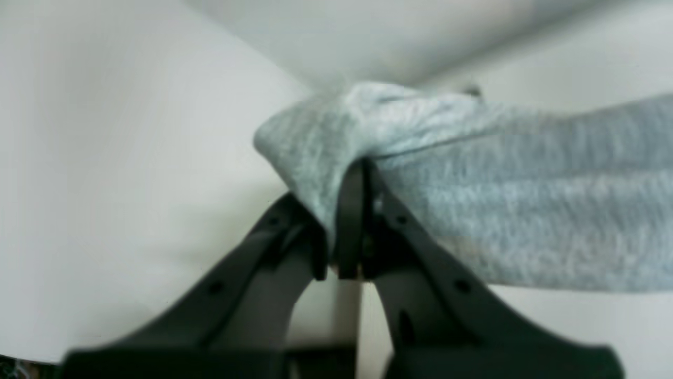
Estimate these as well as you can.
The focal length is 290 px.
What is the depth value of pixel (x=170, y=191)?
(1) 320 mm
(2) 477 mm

(2) 477 mm

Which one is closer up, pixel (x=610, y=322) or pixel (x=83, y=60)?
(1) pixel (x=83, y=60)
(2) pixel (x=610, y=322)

(2) pixel (x=610, y=322)

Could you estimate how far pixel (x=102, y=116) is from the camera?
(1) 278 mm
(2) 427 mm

(2) 427 mm

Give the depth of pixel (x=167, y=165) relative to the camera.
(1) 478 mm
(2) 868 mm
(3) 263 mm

(1) 478 mm

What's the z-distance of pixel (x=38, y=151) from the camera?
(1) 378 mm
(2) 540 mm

(1) 378 mm

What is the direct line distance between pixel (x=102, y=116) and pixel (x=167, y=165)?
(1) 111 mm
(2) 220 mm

(1) 111 mm

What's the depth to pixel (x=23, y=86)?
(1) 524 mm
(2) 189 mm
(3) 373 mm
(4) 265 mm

(3) 373 mm

